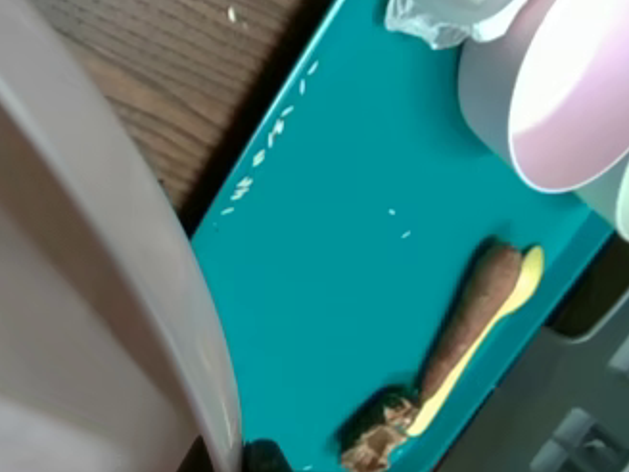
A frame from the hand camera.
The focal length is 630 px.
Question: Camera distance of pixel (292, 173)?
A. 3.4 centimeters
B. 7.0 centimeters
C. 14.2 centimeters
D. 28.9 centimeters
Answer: D. 28.9 centimeters

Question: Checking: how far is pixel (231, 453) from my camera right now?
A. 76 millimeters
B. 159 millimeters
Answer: A. 76 millimeters

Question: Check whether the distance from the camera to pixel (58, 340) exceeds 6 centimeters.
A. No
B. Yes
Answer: B. Yes

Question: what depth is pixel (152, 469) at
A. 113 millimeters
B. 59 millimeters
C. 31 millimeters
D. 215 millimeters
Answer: A. 113 millimeters

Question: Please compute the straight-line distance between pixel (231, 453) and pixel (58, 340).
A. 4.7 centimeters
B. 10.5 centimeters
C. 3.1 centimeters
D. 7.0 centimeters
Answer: A. 4.7 centimeters

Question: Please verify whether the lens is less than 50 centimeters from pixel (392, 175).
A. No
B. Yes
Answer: B. Yes

